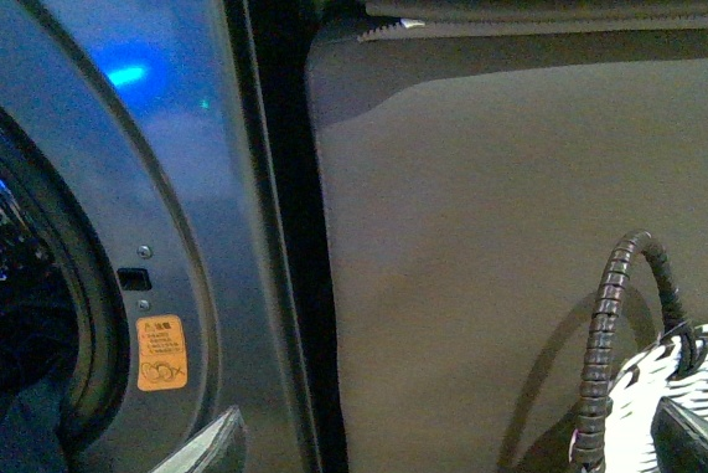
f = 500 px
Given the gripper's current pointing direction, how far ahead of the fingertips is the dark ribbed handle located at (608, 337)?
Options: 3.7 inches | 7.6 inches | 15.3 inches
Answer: 3.7 inches
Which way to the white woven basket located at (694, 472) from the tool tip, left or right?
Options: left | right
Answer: right
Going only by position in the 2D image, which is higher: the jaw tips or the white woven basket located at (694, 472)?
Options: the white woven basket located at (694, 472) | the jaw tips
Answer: the jaw tips
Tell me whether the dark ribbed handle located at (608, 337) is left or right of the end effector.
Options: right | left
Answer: right
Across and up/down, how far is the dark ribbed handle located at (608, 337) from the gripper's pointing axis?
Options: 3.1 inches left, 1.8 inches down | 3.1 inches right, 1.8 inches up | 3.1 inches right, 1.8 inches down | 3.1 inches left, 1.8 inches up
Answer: 3.1 inches right, 1.8 inches down
